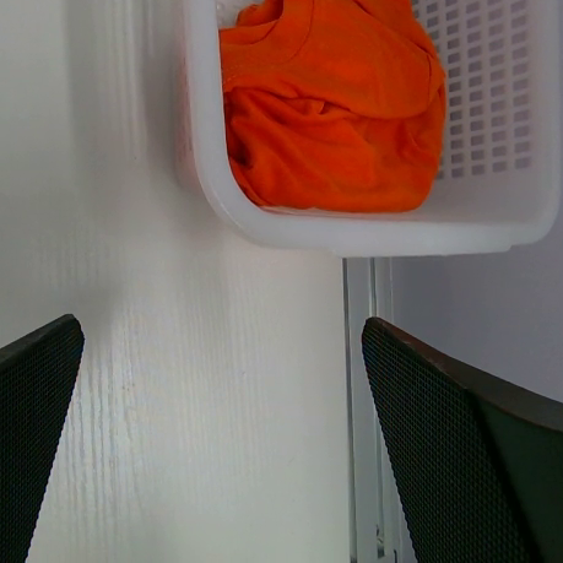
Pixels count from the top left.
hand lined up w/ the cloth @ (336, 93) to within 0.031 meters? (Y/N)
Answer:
N
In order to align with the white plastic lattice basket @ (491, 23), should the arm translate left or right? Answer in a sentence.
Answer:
To bring the tool in line with the white plastic lattice basket @ (491, 23), nudge it right.
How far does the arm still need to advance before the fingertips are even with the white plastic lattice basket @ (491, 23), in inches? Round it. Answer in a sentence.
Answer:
The approach depth from the fingertips to the white plastic lattice basket @ (491, 23) is about 10 inches.
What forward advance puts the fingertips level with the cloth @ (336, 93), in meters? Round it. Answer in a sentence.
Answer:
Only counting the approach direction, the cloth @ (336, 93) is forward of the fingertip plane by 0.16 meters.
